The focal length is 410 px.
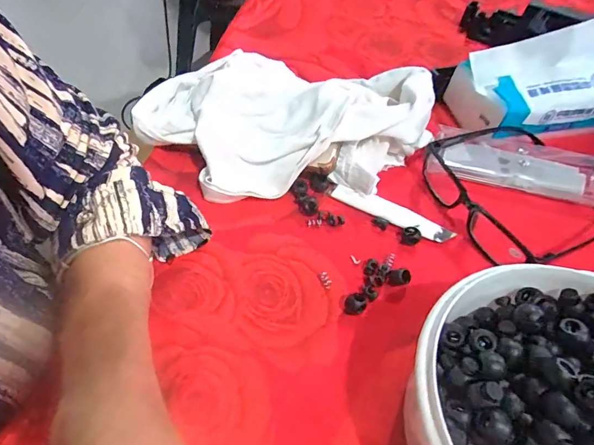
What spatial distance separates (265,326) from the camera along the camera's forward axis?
28.8cm

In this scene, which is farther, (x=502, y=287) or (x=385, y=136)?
(x=385, y=136)

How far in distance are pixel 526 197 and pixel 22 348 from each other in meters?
0.413

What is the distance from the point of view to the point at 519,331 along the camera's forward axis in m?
0.241

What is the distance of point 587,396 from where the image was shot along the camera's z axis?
0.664ft

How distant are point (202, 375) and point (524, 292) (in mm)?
208

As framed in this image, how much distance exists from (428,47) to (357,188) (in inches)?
13.54

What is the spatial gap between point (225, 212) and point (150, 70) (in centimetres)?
182.2

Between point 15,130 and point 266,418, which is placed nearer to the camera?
point 15,130

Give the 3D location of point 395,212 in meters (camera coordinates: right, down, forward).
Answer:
(0.085, -0.009, 0.360)

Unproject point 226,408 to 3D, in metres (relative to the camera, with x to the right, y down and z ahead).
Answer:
(-0.044, 0.115, 0.251)

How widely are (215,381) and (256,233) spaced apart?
125 millimetres

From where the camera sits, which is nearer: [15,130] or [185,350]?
[15,130]

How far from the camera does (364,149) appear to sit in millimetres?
402

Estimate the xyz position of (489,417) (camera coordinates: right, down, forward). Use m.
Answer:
(0.095, 0.097, 0.208)

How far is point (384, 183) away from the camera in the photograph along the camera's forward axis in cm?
40.7

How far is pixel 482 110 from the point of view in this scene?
1.394 feet

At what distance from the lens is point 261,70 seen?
17.08 inches

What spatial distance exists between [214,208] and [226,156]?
4.7cm

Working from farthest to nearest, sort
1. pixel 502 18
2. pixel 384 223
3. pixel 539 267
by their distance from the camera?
pixel 502 18, pixel 384 223, pixel 539 267

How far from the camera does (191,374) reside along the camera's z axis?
0.259m

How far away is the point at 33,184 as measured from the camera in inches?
8.69

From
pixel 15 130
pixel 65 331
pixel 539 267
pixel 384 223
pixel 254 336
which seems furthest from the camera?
pixel 384 223
